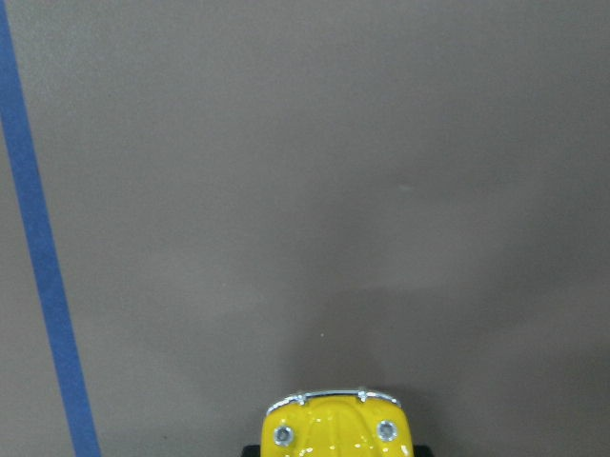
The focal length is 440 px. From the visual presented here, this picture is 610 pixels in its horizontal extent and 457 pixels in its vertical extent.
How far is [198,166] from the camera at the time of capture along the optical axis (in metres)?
0.162

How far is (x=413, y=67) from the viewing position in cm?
15.9

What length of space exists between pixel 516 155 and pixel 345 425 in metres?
0.112

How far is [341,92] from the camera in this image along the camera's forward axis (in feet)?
0.523

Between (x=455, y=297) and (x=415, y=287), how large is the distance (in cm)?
1.6

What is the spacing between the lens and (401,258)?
0.166 meters

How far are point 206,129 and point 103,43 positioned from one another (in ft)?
0.155

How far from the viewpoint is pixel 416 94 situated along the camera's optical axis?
16.0 centimetres

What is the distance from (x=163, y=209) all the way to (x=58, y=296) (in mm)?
52

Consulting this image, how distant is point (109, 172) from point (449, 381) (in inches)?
5.93

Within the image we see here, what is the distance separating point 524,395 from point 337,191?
10.8 cm

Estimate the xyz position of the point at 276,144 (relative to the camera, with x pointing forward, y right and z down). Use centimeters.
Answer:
(16.1, -1.0, -3.1)

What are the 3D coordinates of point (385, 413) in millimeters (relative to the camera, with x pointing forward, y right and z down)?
(136, 25, 57)

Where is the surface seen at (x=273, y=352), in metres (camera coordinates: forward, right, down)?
(0.170, -0.012, 0.047)

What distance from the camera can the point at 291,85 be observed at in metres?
0.159

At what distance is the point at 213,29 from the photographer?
0.157 metres

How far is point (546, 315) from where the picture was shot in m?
0.169

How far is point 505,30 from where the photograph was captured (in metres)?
0.158
